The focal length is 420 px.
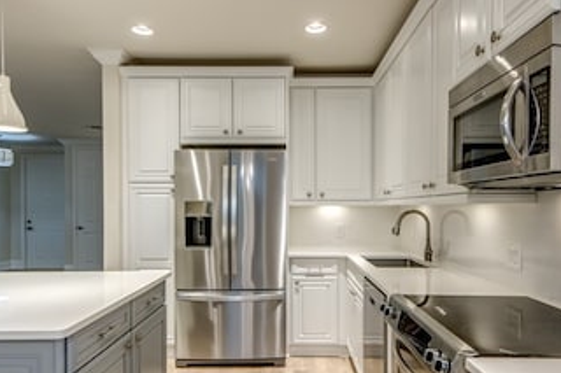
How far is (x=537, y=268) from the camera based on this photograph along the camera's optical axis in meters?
1.83

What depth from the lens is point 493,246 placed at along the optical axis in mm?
2235

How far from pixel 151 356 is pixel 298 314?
5.26 ft

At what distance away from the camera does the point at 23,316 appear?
163cm

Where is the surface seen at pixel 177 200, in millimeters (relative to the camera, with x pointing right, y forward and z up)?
(-835, 3498, -124)

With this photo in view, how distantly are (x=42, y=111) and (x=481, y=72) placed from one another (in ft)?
19.2

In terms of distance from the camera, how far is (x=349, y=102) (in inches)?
155

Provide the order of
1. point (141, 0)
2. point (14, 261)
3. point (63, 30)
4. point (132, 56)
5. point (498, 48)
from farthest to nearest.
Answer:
point (14, 261) → point (132, 56) → point (63, 30) → point (141, 0) → point (498, 48)

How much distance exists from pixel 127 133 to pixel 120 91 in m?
0.38

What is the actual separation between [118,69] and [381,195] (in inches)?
98.1

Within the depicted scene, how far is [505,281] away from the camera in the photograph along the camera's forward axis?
2085 millimetres

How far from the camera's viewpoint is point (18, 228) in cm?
892

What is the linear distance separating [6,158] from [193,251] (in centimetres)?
460

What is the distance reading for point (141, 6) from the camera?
9.16 ft

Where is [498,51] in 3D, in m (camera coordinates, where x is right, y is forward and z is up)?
(0.72, 1.39, 0.44)

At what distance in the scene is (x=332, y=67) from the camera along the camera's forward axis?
4.01 metres

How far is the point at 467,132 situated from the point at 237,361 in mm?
2747

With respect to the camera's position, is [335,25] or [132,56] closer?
[335,25]

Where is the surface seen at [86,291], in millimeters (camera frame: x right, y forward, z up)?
(-954, 2100, -525)

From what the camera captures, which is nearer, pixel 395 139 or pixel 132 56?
pixel 395 139

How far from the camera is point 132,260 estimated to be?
12.0 feet

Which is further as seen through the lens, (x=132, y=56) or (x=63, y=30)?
(x=132, y=56)

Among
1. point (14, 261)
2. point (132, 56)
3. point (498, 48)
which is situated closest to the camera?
point (498, 48)
